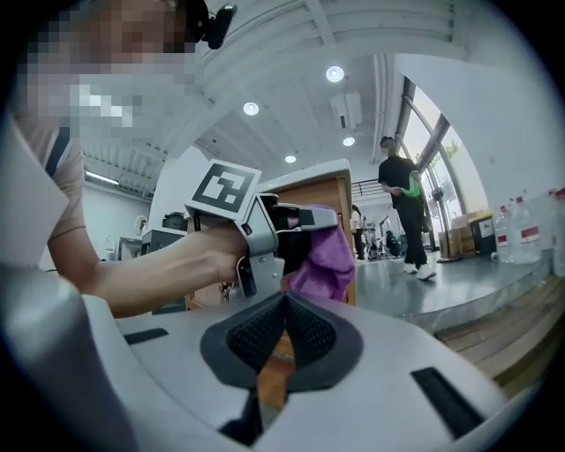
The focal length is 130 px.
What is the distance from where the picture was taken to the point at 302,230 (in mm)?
159

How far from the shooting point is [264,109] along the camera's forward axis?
4085mm

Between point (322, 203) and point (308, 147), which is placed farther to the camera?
point (308, 147)

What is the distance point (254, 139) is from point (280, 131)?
1295 mm

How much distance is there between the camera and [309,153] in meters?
6.382

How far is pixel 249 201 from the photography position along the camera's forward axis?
0.414 feet

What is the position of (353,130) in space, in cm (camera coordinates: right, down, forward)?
(289.3, -411.3, 462.1)

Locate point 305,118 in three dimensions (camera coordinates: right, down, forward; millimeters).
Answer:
(771, -4362, 4522)

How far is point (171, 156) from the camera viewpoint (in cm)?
227.4

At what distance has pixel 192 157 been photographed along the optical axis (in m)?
3.372

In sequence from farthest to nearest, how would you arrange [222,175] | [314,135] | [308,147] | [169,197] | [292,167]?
[292,167]
[308,147]
[314,135]
[169,197]
[222,175]

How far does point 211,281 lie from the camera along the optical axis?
131 mm

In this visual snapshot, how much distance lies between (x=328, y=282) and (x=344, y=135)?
689.7 cm

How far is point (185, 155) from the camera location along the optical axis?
3.153m

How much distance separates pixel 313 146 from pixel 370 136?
2.704 meters

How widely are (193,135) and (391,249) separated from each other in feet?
17.337

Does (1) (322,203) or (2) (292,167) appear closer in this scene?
(1) (322,203)

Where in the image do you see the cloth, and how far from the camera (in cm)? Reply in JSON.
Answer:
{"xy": [324, 260], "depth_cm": 17.9}
